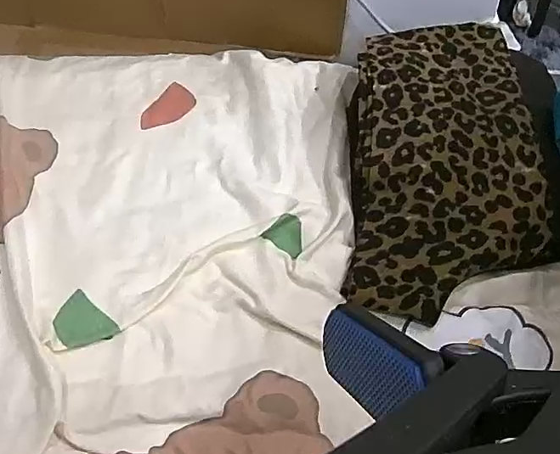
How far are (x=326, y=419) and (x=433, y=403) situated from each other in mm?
478

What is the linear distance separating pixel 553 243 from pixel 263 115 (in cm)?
36.2

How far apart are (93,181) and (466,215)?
398 millimetres

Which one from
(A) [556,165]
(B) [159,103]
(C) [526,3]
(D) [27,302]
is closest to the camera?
(D) [27,302]

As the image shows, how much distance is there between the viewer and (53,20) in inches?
33.55

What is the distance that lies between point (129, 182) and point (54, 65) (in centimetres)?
23.7

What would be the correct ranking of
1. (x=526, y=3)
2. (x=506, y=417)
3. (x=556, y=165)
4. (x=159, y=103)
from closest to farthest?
(x=506, y=417), (x=556, y=165), (x=159, y=103), (x=526, y=3)

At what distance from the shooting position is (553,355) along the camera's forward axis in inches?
22.64

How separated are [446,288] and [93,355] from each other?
0.332 metres

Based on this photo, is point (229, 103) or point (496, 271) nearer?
point (496, 271)

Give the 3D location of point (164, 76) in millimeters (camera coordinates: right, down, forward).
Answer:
(-145, -191, 778)

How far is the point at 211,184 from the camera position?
683 millimetres

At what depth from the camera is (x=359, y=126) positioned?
64.9 cm

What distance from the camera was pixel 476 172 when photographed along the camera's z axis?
2.052 ft

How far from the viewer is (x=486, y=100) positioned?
0.677m

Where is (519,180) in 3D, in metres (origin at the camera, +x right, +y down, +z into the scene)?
(0.252, -0.042, 0.624)

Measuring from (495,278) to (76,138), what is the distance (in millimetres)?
494

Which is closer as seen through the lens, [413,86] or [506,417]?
[506,417]

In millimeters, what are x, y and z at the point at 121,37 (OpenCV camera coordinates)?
(-221, -268, 846)

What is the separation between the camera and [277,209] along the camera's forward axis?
659 mm

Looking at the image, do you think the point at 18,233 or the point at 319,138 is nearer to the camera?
the point at 18,233

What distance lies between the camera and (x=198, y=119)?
737 mm

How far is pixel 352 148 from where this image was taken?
2.332 ft
